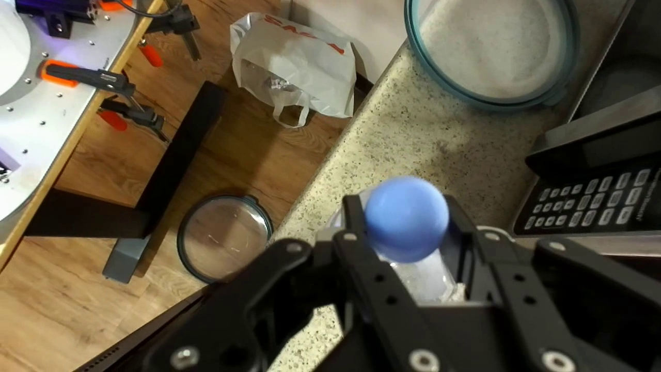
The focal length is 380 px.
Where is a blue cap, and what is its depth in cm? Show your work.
Pixel: (407, 215)
Opposite edges: (402, 177), (412, 262)
Size in pixels = √((412 - 402)² + (262 - 177)²) = 86 px
Physical size ≈ 3.5 cm
Distance from the camera = focal length · physical size / size in pixels = 380 · 3.5 / 86 = 15.5 cm
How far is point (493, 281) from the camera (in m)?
0.10
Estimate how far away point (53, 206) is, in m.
0.59
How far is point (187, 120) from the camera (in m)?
1.19
